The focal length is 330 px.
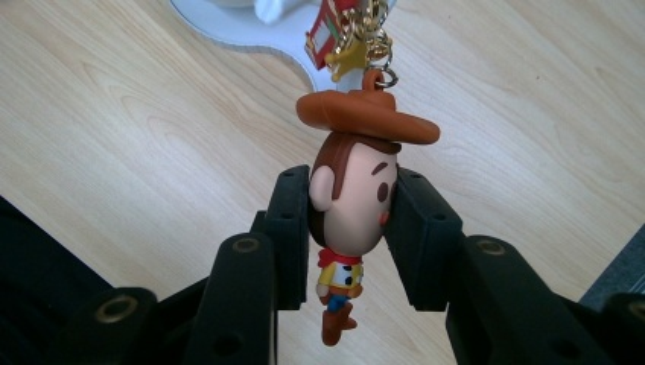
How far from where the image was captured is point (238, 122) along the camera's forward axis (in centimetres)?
29.2

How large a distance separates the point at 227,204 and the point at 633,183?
35.9 centimetres

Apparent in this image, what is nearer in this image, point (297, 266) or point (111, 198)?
point (297, 266)

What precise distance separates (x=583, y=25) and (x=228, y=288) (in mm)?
371

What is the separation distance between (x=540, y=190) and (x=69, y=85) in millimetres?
430

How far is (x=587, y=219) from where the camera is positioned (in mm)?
291

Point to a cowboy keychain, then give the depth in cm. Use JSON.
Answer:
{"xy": [353, 206], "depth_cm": 9.3}

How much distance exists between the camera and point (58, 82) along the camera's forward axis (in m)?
0.293

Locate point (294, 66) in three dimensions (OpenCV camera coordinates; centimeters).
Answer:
(-2.4, -10.3, 29.0)

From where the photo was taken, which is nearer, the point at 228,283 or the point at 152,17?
the point at 228,283

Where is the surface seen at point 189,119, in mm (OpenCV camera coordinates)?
(-117, -57, 292)

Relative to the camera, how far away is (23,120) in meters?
0.293

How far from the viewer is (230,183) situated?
292 mm

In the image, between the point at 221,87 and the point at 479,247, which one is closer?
the point at 479,247

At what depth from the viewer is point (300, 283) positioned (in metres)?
0.083

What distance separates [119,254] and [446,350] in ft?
1.001

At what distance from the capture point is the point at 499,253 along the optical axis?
0.071m

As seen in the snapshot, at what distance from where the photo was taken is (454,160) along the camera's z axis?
0.955ft
